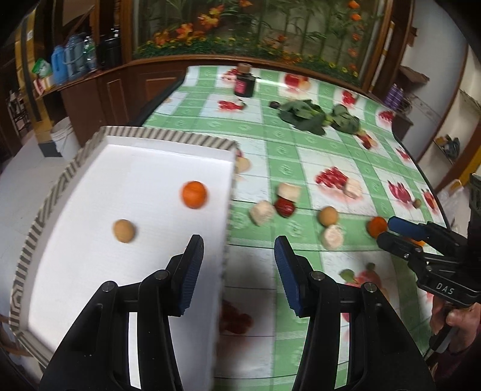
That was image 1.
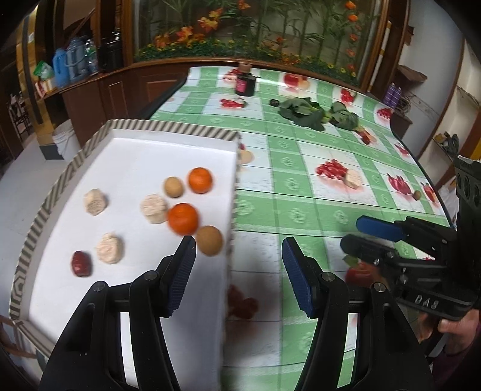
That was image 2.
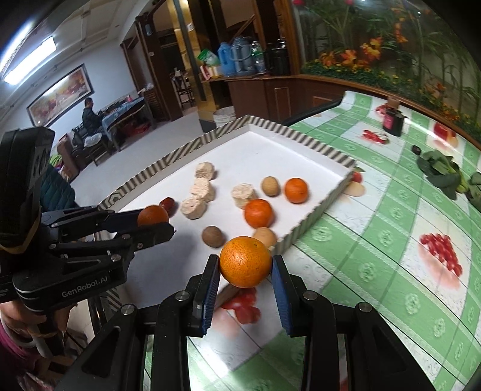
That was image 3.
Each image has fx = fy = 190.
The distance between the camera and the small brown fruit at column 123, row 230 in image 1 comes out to one hundred fifty-eight millimetres.
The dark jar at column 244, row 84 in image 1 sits four hundred twenty-two millimetres from the camera.
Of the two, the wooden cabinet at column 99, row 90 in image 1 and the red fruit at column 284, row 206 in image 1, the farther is the wooden cabinet.
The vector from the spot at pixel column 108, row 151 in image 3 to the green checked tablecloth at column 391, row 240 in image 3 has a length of four thousand one hundred fifty-two millimetres.
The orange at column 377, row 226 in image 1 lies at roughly two hundred eight millimetres from the camera.
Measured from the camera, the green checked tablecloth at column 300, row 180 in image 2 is two hundred sixty-five millimetres away.
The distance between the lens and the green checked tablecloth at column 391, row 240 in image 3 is one hundred sixty-four millimetres.
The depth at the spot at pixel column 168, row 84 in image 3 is two thousand seven hundred thirty-five millimetres.
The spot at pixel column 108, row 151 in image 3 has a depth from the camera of two thousand eight hundred seventy millimetres.
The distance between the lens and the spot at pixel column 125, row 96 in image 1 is one thousand fifty-four millimetres.
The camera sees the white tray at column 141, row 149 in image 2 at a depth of two hundred fifty-four millimetres.
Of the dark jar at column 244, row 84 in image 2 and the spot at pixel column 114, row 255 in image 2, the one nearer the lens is the spot at pixel column 114, row 255 in image 2.
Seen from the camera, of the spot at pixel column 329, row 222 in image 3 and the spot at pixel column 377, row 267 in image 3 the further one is the spot at pixel column 329, row 222 in image 3.
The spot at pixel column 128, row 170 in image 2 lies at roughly two hundred twenty-six millimetres from the camera.
